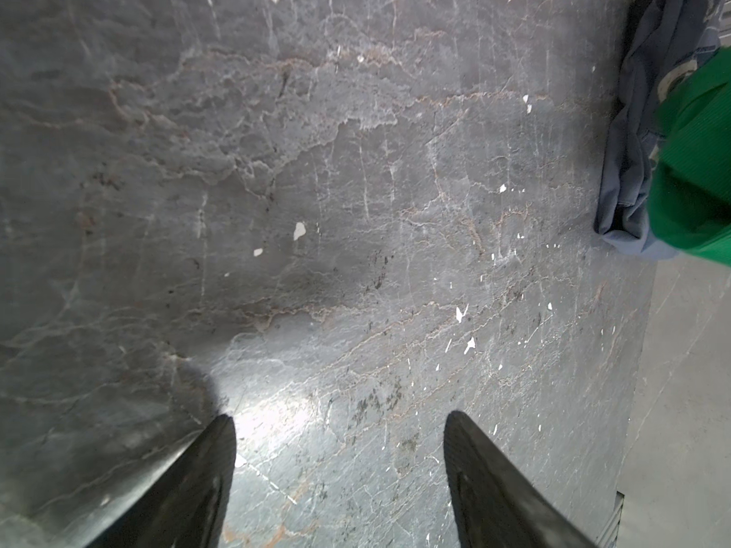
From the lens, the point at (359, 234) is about twelve centimetres away.
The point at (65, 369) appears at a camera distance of seven centimetres.
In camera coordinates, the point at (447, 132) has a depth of fifteen centimetres.
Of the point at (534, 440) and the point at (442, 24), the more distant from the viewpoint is the point at (534, 440).
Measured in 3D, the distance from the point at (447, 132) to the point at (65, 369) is sixteen centimetres.
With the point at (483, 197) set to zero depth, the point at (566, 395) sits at fourteen centimetres.
